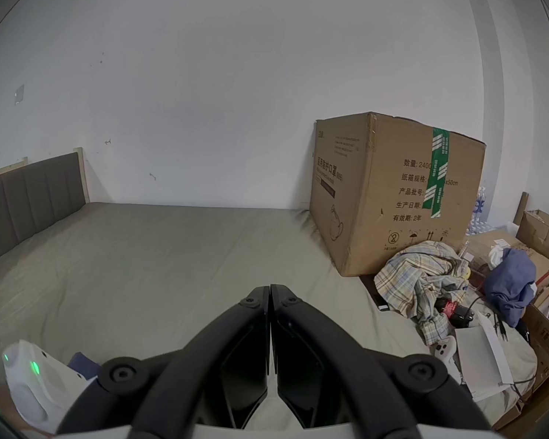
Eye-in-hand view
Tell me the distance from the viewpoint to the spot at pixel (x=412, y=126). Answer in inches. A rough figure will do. roughly 18 inches
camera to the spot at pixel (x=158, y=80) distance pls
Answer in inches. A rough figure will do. roughly 34 inches
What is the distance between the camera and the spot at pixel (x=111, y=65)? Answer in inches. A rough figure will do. roughly 30 inches
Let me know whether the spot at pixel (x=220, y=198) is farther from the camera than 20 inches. yes
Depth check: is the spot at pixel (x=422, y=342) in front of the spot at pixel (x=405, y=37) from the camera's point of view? yes
